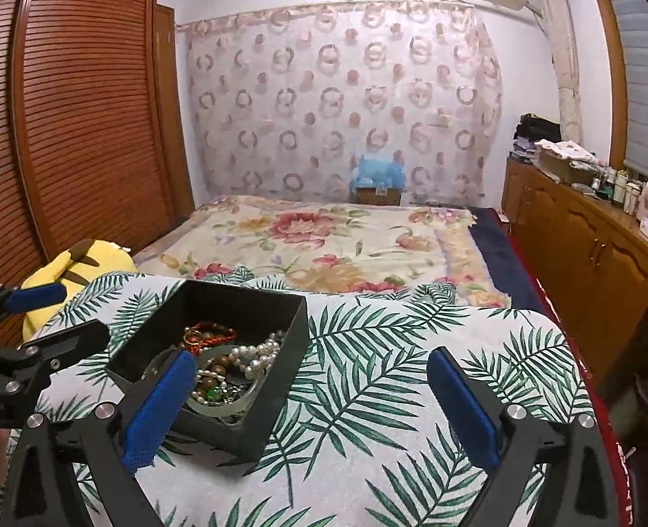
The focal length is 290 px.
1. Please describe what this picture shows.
The picture shows a bedroom in which robotic grippers are positioned near a dark open box of beads and bangles on a leaf-patterned cloth, with a floral-covered bed and wooden furniture beyond.
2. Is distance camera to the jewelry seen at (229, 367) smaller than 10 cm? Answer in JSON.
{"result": false}
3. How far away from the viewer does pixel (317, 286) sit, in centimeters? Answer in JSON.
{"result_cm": 80.7}
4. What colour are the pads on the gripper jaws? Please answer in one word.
Blue
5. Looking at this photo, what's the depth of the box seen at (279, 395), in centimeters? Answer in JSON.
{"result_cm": 19.3}
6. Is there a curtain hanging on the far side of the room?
Yes, a patterned curtain hangs on the far side of the room.
